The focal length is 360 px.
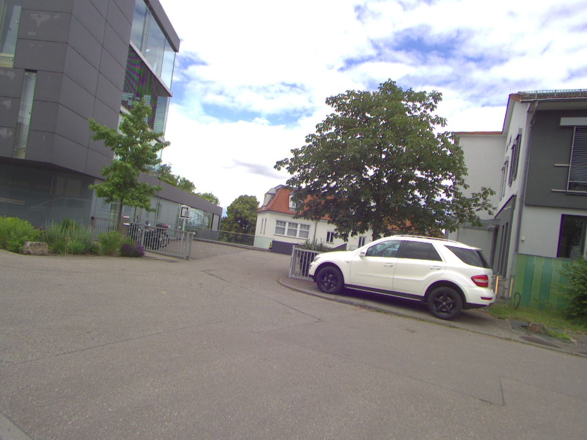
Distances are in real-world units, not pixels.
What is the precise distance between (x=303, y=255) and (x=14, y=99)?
11986 mm

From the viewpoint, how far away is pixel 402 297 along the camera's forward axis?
28.7 feet

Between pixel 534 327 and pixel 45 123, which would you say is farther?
pixel 45 123

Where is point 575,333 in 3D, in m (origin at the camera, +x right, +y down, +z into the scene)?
(6.76, 2.63, 8.80)

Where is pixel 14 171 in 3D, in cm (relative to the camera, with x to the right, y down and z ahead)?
(-1281, -213, 1633)

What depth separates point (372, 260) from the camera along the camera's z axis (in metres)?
9.28

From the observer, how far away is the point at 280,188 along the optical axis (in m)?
41.5

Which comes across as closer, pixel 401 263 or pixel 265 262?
pixel 401 263

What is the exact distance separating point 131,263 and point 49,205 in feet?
28.0

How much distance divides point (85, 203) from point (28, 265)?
955 cm

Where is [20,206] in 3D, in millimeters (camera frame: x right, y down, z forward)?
(-12523, -584, 16285)

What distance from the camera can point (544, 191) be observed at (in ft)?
47.0

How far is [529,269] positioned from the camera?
1205cm

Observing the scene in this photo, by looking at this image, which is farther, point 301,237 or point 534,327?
point 301,237

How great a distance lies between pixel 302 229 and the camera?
4060cm

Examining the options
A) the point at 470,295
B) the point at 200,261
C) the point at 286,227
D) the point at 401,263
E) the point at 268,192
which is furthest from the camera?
the point at 268,192

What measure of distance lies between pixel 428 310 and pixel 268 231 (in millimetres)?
30674

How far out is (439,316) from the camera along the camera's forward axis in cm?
832

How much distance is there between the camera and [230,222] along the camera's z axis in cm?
7140

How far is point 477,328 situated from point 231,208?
215 ft

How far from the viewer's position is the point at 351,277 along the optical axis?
9475mm

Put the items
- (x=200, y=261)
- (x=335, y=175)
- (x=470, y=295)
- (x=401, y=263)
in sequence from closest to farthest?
(x=470, y=295), (x=401, y=263), (x=335, y=175), (x=200, y=261)

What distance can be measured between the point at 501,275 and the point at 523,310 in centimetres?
437
